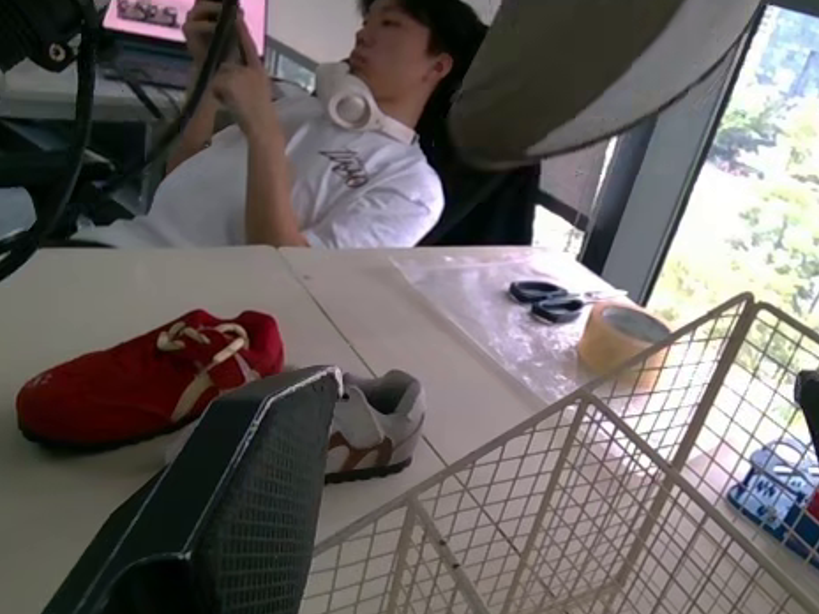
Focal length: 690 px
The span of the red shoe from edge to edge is 65 mm.
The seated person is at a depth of 1027 mm.
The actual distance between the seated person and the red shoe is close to 687 mm.
